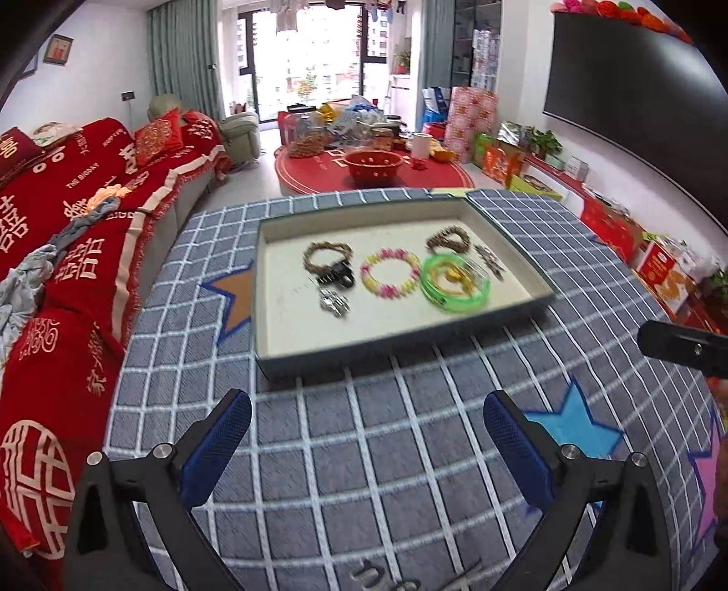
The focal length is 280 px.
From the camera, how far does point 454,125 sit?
2060 millimetres

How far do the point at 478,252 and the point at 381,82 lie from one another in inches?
189.54

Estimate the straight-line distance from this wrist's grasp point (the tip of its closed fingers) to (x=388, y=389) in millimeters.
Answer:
86

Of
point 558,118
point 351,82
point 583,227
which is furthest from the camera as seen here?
point 351,82

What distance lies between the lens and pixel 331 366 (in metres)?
0.22

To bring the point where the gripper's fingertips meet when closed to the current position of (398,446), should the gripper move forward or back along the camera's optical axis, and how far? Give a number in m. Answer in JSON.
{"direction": "forward", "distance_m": 0.049}

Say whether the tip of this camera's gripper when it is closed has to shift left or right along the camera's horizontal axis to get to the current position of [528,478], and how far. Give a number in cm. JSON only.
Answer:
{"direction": "right", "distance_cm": 5.0}

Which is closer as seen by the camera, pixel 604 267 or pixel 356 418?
pixel 356 418

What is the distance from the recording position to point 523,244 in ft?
1.18

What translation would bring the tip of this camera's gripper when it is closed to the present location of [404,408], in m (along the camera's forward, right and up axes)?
(0.069, 0.028, -0.038)

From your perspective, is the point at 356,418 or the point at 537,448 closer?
the point at 537,448

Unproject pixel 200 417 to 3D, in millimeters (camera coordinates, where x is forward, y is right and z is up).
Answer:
(186, -134, -86)

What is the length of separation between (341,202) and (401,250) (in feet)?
0.57

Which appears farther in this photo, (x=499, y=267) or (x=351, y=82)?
(x=351, y=82)

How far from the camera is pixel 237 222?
1.287ft

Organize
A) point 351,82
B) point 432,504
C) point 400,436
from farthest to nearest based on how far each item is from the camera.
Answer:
point 351,82
point 400,436
point 432,504

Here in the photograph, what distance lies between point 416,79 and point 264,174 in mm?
2174

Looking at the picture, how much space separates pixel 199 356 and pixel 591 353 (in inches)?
15.63

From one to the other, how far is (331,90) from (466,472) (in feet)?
16.12

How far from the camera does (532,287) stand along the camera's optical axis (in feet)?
0.92

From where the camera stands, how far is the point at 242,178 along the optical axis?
2.01 m

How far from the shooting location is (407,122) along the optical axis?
3.15 metres

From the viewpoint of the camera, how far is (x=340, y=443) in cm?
18.1

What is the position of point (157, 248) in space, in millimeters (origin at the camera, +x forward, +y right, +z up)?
(910, -872, 262)

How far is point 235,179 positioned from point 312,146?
1435 millimetres

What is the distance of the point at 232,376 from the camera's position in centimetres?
21.4

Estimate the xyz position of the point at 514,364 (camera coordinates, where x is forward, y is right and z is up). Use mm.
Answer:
(224, 132, -48)
